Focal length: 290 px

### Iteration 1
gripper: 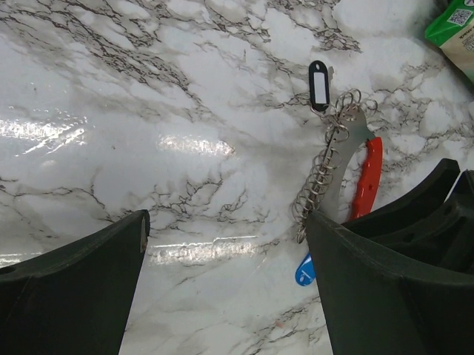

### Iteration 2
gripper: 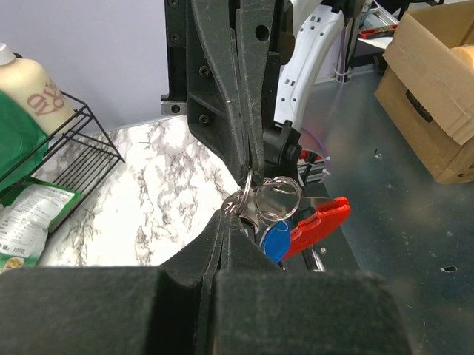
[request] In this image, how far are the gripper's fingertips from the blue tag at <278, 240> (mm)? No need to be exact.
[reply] Looks like 33 millimeters.
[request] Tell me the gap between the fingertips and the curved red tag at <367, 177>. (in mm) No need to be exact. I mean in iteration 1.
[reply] Roughly 226 millimeters.
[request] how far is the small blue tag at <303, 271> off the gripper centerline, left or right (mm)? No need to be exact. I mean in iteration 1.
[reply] Should be 70 millimeters to the right.
